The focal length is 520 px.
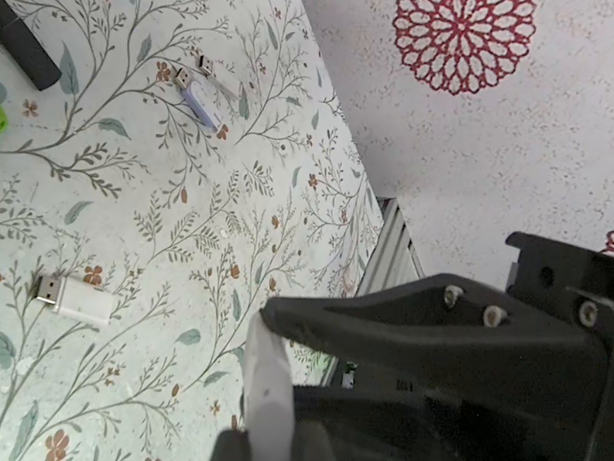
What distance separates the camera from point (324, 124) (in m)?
0.629

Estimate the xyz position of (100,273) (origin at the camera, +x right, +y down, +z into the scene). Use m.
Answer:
(-0.126, 0.023, 0.316)

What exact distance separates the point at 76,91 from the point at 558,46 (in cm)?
57.4

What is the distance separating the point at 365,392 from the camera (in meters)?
0.155

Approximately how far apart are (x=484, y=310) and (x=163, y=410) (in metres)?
0.259

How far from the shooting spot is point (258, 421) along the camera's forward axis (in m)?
0.093

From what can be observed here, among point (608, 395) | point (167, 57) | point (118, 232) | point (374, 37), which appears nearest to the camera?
point (608, 395)

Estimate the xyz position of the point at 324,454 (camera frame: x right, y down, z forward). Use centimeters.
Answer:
(0.2, 3.2, 8.6)

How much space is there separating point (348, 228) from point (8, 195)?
0.427 meters

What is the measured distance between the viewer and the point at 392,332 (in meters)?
0.139

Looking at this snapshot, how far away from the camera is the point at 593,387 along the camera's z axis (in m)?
0.135

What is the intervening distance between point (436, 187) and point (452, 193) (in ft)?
0.083

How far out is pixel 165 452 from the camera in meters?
0.349

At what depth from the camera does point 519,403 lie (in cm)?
13.7

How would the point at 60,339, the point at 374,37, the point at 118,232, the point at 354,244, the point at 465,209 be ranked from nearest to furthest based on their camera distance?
1. the point at 60,339
2. the point at 118,232
3. the point at 354,244
4. the point at 374,37
5. the point at 465,209

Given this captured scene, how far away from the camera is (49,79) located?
0.291m

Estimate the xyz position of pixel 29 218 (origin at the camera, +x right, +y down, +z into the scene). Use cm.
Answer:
(-15.3, -0.7, 28.1)

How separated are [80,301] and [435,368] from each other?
8.98 inches

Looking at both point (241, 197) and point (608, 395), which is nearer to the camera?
point (608, 395)

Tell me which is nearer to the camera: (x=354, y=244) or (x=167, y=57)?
(x=167, y=57)

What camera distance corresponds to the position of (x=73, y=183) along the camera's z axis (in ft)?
1.003

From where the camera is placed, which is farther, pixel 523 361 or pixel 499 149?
pixel 499 149

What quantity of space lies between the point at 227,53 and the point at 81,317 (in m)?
0.263
